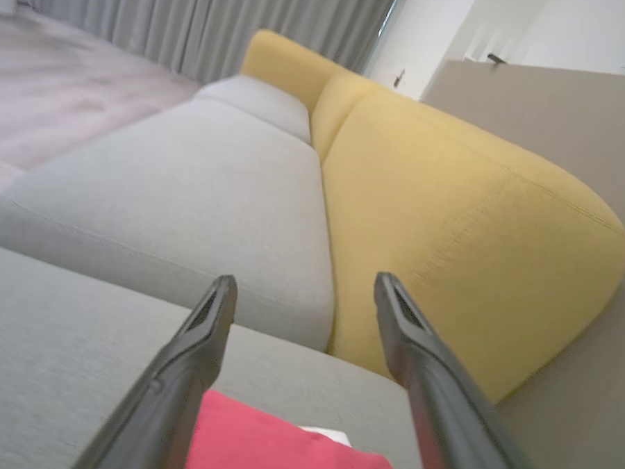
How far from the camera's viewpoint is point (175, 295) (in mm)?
488

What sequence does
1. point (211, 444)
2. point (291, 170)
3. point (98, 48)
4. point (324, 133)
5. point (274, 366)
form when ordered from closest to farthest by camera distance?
point (211, 444)
point (274, 366)
point (291, 170)
point (324, 133)
point (98, 48)

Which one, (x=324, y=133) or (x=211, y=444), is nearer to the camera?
(x=211, y=444)

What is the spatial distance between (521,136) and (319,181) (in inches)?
21.79

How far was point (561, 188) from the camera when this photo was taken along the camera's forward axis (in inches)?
17.61

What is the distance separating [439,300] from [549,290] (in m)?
0.147

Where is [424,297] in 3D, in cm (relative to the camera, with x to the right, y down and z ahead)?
(15.8, 9.0, 48.5)

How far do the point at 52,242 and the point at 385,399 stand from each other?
1.621 ft

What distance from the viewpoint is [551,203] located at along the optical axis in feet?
1.427

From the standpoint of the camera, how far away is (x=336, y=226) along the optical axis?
86.8 centimetres

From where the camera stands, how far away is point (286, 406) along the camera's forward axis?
1.074 ft

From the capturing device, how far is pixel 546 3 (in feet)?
4.749

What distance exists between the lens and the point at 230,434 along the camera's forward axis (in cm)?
21.0

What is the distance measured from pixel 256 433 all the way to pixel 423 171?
482 mm

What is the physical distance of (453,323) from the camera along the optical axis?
1.602 ft

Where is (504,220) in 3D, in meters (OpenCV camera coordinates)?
(0.241, -0.017, 0.438)

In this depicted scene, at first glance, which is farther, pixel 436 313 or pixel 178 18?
pixel 178 18
